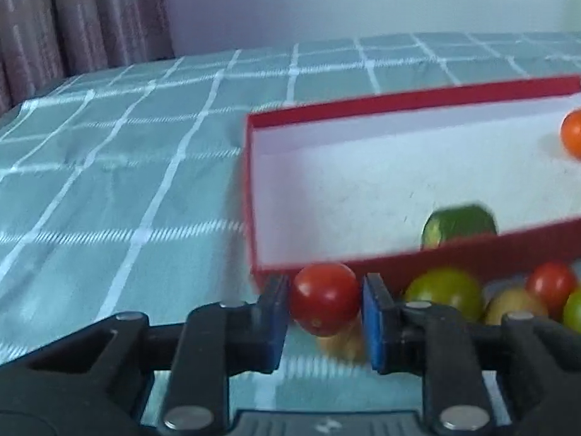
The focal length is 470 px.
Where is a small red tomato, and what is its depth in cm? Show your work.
Position in the image: (325, 300)
Opposite edges: (324, 263), (324, 336)
Size in the image = 336 - 263 = 73 px
Actual size ≈ 2.4 cm
Depth = focal length × actual size / size in the image = 470 × 2.4 / 73 = 15.5 cm
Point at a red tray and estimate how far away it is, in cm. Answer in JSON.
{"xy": [346, 181], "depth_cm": 32.9}
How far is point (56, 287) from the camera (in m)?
0.24
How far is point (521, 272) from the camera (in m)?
0.23
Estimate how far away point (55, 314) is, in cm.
22.1
